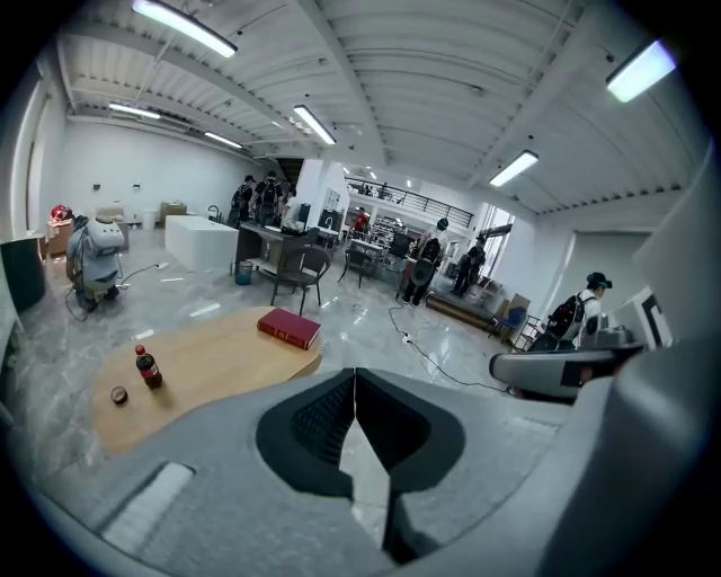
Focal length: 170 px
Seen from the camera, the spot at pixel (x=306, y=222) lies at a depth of 4.3 m.
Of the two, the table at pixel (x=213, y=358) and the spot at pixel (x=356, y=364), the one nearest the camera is the table at pixel (x=213, y=358).
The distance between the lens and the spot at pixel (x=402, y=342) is 1.9 m.
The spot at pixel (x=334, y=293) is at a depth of 2.6 m.
